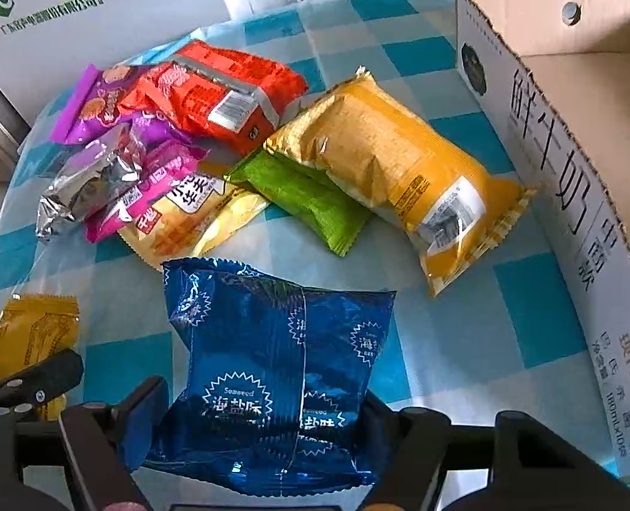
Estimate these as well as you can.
Estimate the distance that separates pixel (32, 381) and the blue seaweed packet near (278, 367). Use cm. Roughly is fine. Answer in a sentence. -> The Euclidean distance from pixel (32, 381) to the blue seaweed packet near (278, 367) measures 11 cm.
Length of the straight line joining pixel (214, 455) and pixel (32, 159)? Use cm. Roughly is fine. Answer in a sentence. -> The 3D distance between pixel (214, 455) and pixel (32, 159) comes to 36 cm.
distance camera the blue seaweed packet near (278, 367)
Use cm. Roughly is fine. Answer in a sentence. -> The z-distance from the camera to the blue seaweed packet near (278, 367) is 11 cm.
Could you estimate how far pixel (163, 343) is from the camera? Use cm. Roughly is fine. Answer in a sentence. -> Pixel (163, 343) lies at roughly 22 cm from the camera.
How far is pixel (591, 289) located from pixel (486, 238)? Use cm. Roughly is fine. Answer in a sentence. -> Between pixel (591, 289) and pixel (486, 238), the distance is 6 cm.
Pixel (77, 463) vs pixel (214, 455): is the first one nearer the camera? Write 1 for yes and 0 for no. -> 1
Depth of pixel (591, 289) from the viewer? Use cm. Roughly is fine. Answer in a sentence. -> Seen from the camera, pixel (591, 289) lies at a depth of 17 cm.
